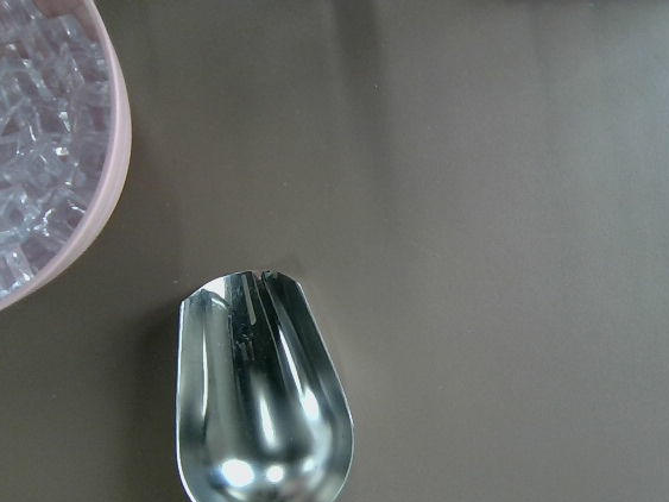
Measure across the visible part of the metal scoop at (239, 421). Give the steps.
Physical size ≈ 9.7 cm
Endpoints: (176, 421), (351, 421)
Size in the image = 351 − 176 = 175 px
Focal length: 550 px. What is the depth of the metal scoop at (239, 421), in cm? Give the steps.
Distance = focal length × physical size ÷ size in the image = 550 × 9.7 ÷ 175 = 30.5 cm
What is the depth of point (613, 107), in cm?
35.8
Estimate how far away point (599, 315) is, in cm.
36.2
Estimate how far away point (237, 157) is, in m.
0.336
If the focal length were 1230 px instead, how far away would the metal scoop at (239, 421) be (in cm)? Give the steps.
Distance = focal length × physical size ÷ size in the image = 1230 × 9.7 ÷ 175 = 68.2 cm
